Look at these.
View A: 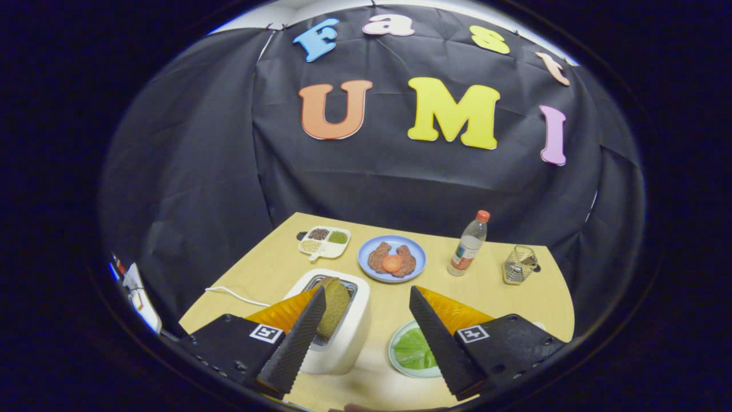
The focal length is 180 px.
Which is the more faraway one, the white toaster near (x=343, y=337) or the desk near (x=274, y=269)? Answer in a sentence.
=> I think the desk.
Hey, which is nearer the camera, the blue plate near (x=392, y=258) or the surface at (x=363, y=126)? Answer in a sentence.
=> The closer one is the blue plate near (x=392, y=258).
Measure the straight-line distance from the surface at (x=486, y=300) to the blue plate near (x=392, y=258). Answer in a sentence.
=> It's about 31 cm.
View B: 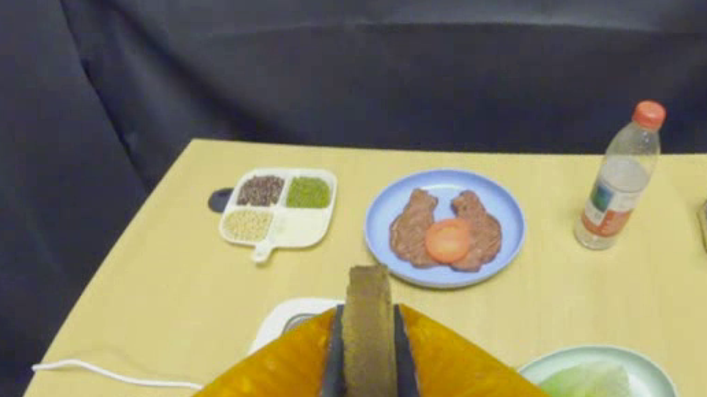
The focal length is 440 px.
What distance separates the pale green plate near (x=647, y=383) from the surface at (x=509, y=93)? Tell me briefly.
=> ~57 cm
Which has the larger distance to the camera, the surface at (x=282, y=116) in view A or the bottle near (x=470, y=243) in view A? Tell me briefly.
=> Probably the surface at (x=282, y=116) in view A.
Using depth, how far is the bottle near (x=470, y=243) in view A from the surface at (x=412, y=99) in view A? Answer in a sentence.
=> It's about 60 cm.
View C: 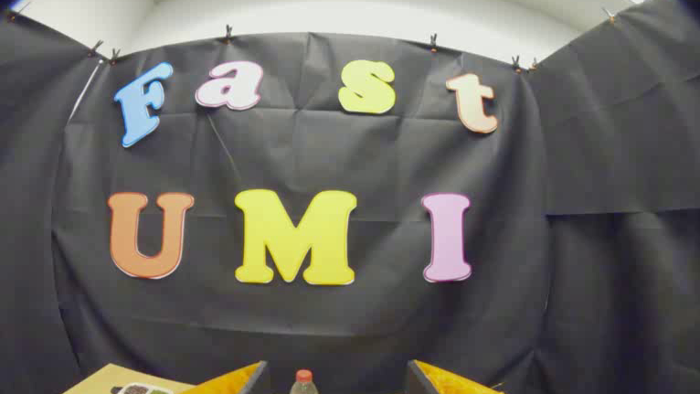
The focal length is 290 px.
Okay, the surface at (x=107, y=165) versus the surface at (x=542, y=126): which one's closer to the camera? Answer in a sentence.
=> That's the surface at (x=107, y=165).
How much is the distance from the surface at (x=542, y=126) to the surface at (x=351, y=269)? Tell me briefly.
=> Around 96 cm.
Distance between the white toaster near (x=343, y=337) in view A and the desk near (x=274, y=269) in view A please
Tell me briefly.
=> Around 38 cm, point to point.
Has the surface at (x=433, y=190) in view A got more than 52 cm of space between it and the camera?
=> Yes.
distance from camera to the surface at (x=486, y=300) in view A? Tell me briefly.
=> Looks like 36 cm.
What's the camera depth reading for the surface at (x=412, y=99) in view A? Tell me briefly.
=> Looks like 56 cm.
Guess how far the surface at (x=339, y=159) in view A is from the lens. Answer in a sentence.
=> It's about 72 cm away.
